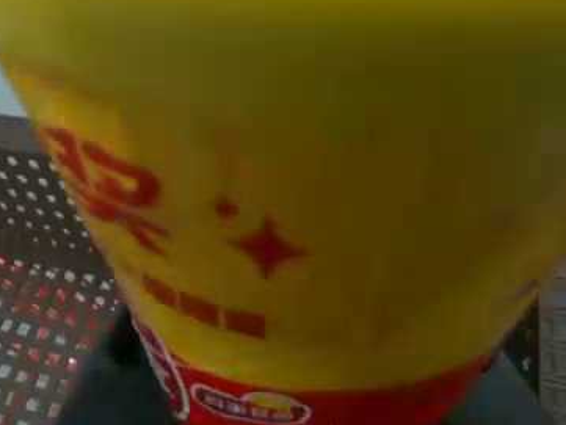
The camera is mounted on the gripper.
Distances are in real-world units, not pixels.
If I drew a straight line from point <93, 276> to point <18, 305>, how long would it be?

They're about 4.0 cm apart.

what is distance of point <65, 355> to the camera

Its depth is about 23.2 cm.

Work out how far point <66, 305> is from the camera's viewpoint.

That's 24.4 cm.

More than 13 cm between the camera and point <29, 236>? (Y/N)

Y.

